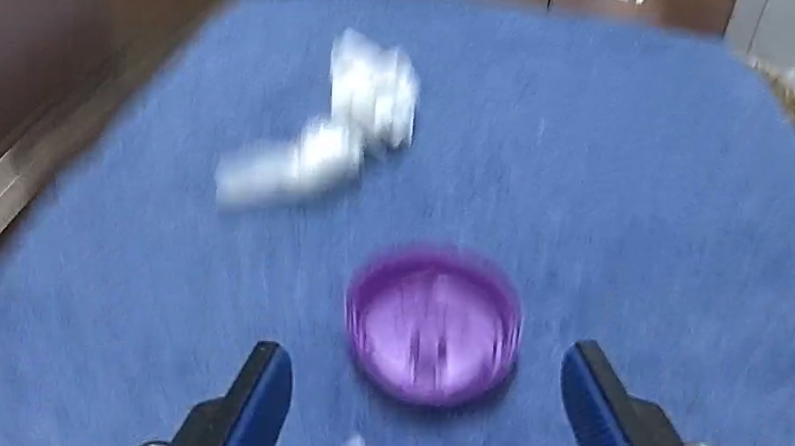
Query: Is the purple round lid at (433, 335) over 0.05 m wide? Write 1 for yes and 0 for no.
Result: 1
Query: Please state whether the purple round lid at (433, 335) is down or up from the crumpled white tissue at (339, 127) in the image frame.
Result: down
